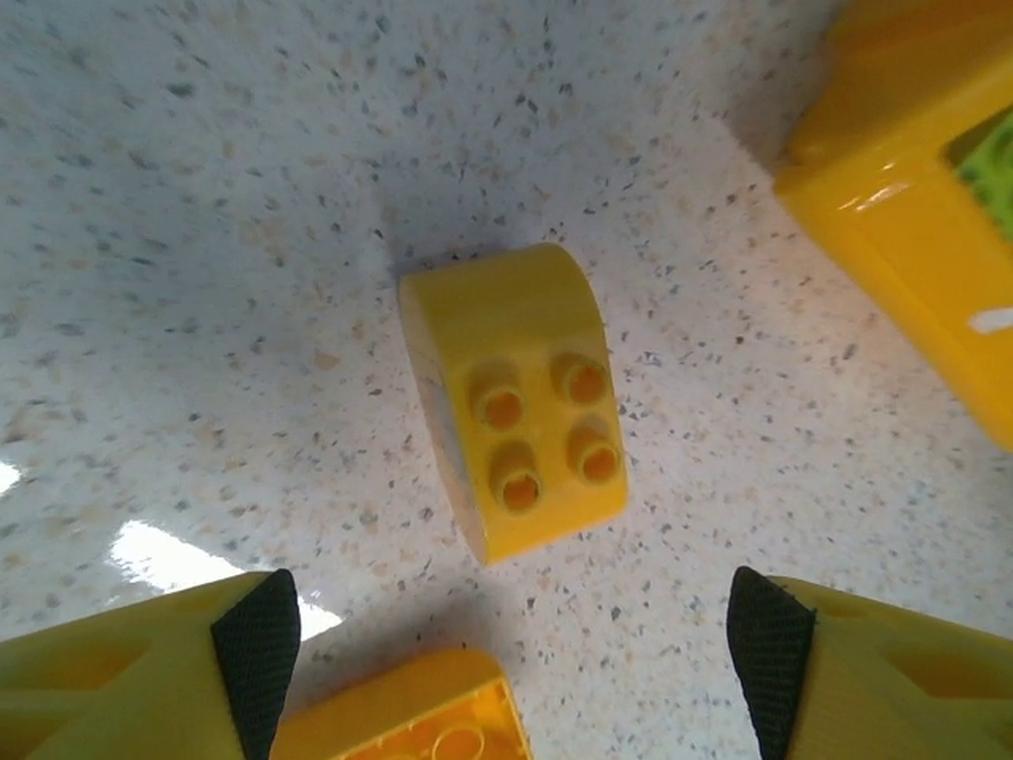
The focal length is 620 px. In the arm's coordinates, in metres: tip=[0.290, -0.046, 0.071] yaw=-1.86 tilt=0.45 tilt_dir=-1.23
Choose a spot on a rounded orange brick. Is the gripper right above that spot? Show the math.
Rounded orange brick: pixel (515, 396)
Spot straight below the gripper: (456, 518)
Offset right in the image ≈ 0.008 m
Offset up in the image ≈ 0.026 m
Image right, in the arm's axes = (cos(yaw), sin(yaw)) = (cos(-1.86), sin(-1.86)) = (-0.285, -0.958)
Image up, in the arm's axes = (-sin(yaw), cos(yaw)) = (0.958, -0.285)
Move = offset right * image right + offset up * image up = 0.008 * (-0.285, -0.958) + 0.026 * (0.958, -0.285) = (0.023, -0.015) m
Target = tip + move = (0.290, -0.046) + (0.023, -0.015) = (0.313, -0.061) m
Distance to move = sqrt(0.023^2 + (-0.015)^2) = 0.027 m
Lined up (within 0.02 m)? 0.027 >= 0.02, so no
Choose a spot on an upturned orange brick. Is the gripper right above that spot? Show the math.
Upturned orange brick: pixel (412, 721)
Spot straight below the gripper: (456, 518)
Offset right in the image ≈ -0.010 m
Offset up in the image ≈ -0.050 m
Image right, in the arm's axes = (cos(yaw), sin(yaw)) = (cos(-1.86), sin(-1.86)) = (-0.285, -0.958)
Image up, in the arm's axes = (-sin(yaw), cos(yaw)) = (0.958, -0.285)
Move = offset right * image right + offset up * image up = -0.010 * (-0.285, -0.958) + (-0.050) * (0.958, -0.285) = (-0.045, 0.024) m
Target = tip + move = (0.290, -0.046) + (-0.045, 0.024) = (0.245, -0.022) m
Distance to move = sqrt((-0.045)^2 + 0.024^2) = 0.051 m
Lined up (within 0.02 m)? 0.051 >= 0.02, so no
